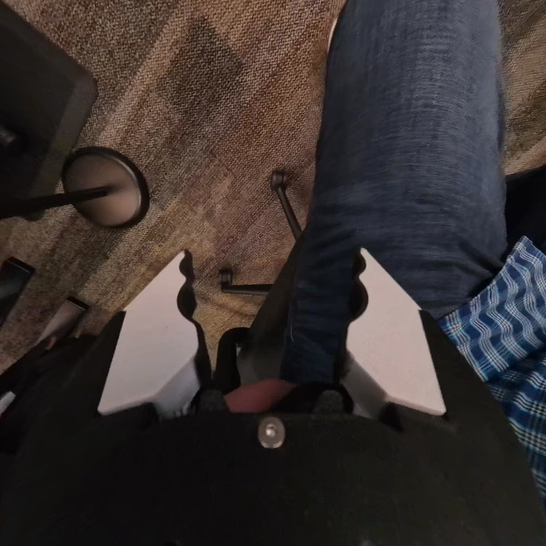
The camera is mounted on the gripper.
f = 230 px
How far from the camera would you say the point at <225, 113> is?
Maybe 660 mm.
Could you estimate how far the point at <386, 197> is from the camera?
Depth: 149 mm.
Is the point at <307, 405> more in the foreground than the point at <171, 333>? Return a boolean.
false
Camera-to-point at <524, 435> range?
That's 132 mm.
distance from the point at <225, 113> to the point at <386, 197>?
About 688 mm.
i need the depth for the point at <242, 316>
It's 968 mm away.
Give me the range from the camera to the point at <276, 237>.
Looks like 830 mm.
What's the length of the vector from the point at <171, 333> to the point at <524, 435>?
202 mm or so.
